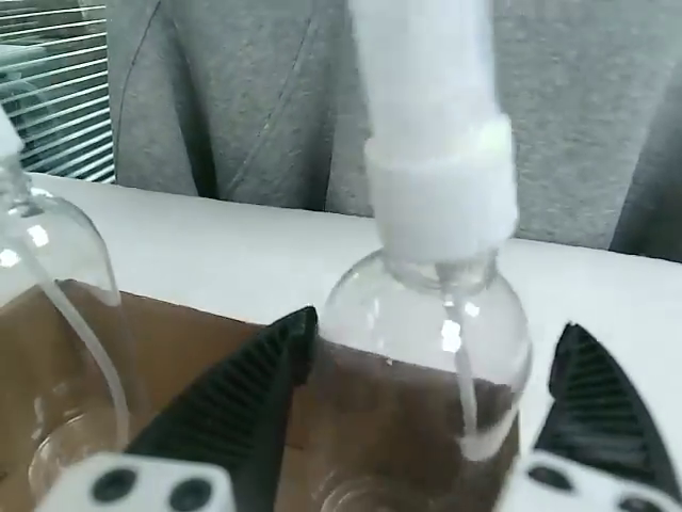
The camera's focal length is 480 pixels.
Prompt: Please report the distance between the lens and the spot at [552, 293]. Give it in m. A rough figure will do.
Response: 0.25 meters

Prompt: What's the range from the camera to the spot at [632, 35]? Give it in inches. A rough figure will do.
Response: 10 inches

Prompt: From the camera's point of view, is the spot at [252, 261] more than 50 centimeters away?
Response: No

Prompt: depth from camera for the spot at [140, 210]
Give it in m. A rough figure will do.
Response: 0.29 meters

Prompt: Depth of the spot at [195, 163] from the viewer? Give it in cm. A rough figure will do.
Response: 39 centimeters

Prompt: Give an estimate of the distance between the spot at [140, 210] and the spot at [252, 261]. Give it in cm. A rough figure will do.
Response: 9 centimeters

